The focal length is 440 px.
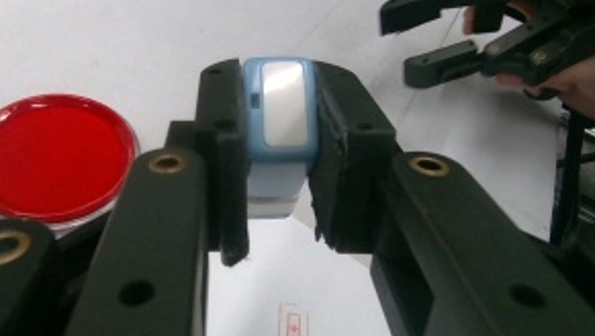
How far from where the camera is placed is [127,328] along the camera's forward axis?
48mm

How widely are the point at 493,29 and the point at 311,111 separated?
281mm

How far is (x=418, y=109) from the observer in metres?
0.329

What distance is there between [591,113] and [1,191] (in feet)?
1.218

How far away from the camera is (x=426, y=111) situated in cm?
33.1

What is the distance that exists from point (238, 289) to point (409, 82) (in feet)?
0.506

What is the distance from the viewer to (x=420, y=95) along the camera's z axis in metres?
0.341

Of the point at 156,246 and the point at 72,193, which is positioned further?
the point at 72,193

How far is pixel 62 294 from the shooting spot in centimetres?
6.3

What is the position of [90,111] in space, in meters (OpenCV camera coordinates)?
(-0.107, -0.029, 0.217)

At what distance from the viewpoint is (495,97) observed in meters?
0.372

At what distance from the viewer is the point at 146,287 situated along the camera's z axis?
5.4cm

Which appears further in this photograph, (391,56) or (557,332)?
(391,56)

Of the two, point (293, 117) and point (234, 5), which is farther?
point (234, 5)

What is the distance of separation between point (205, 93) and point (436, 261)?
5.9 centimetres

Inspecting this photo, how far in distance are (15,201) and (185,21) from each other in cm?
18.9

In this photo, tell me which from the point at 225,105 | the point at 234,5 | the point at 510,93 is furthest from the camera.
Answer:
the point at 510,93

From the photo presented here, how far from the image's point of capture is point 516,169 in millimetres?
322

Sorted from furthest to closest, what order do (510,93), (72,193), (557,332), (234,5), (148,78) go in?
1. (510,93)
2. (234,5)
3. (148,78)
4. (72,193)
5. (557,332)

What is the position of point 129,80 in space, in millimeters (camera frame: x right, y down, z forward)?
(-104, -54, 260)

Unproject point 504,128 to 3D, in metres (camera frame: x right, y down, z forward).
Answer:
(0.152, -0.030, 0.349)

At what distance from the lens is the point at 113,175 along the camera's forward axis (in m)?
0.200

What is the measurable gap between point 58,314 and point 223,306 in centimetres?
13.8
